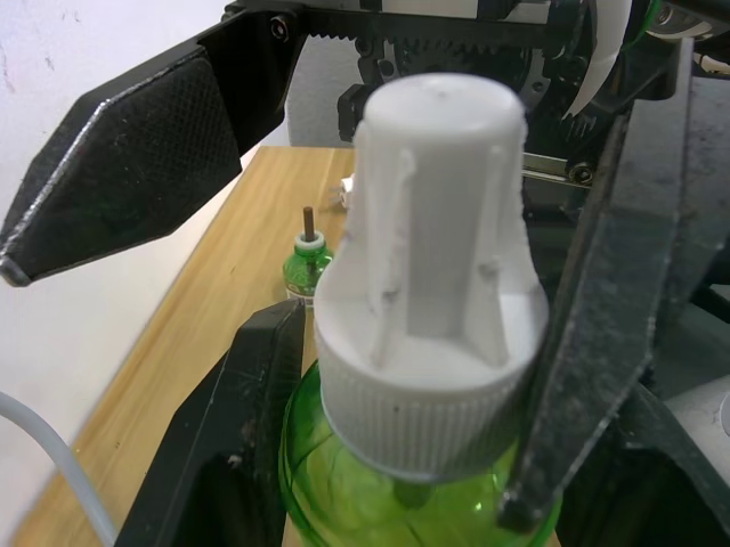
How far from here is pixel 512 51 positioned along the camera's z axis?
0.10 metres

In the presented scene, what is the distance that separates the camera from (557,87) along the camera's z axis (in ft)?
0.33

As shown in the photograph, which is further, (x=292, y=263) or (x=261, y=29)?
(x=292, y=263)

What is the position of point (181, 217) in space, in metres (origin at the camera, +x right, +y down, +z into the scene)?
(-0.033, -0.010, 0.084)

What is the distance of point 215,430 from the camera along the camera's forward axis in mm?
60

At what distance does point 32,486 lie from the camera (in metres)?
0.24

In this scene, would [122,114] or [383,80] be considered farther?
[383,80]

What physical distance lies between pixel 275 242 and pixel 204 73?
0.35 m

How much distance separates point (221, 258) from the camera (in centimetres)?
41.3

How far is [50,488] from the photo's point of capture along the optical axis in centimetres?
23.8

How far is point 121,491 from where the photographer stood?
0.24 m

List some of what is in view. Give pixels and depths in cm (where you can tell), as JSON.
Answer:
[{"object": "new bottle", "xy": [415, 375]}, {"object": "old bottle", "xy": [303, 263], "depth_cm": 34.6}]

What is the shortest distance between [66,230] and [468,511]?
6.9 cm

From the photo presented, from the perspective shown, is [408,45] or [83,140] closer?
[83,140]

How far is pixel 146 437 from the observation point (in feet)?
0.86

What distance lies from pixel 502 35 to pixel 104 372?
0.986ft

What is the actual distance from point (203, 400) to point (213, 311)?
30.6 centimetres

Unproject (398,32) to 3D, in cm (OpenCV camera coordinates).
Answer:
(0.9, -5.5, 10.5)
